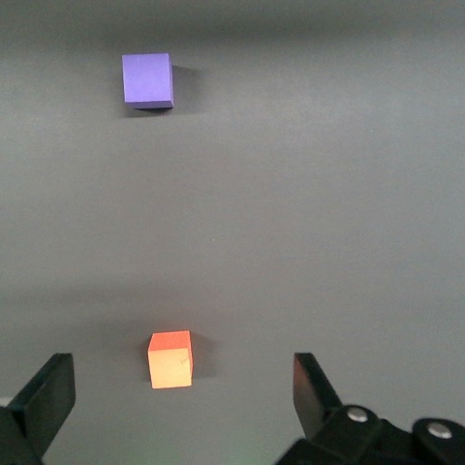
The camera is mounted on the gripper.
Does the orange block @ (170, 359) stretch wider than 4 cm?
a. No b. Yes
b. Yes
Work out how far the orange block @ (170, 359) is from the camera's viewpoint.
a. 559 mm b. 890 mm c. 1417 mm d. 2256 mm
a. 559 mm
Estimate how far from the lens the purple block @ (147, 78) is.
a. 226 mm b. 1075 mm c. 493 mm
c. 493 mm
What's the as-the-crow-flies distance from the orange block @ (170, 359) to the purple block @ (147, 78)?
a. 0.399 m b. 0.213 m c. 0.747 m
a. 0.399 m
